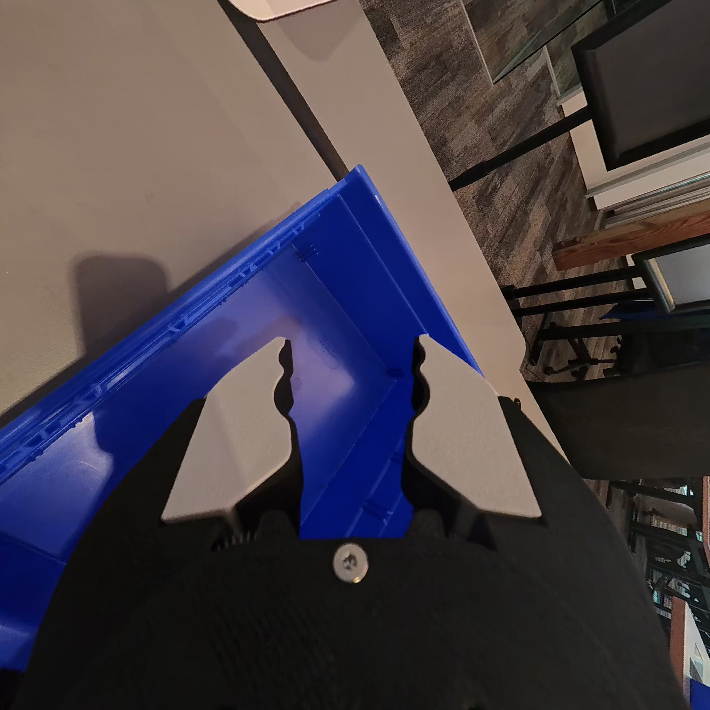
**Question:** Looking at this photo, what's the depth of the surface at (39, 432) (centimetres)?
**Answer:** 11.2 centimetres

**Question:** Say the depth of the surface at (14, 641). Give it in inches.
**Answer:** 5.0 inches

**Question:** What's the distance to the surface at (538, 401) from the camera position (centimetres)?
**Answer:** 87.7 centimetres

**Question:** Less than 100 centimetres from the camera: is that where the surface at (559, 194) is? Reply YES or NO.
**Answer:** NO

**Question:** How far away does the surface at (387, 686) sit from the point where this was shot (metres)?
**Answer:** 0.038 metres

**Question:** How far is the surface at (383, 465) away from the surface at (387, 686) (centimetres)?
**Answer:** 23.5 centimetres

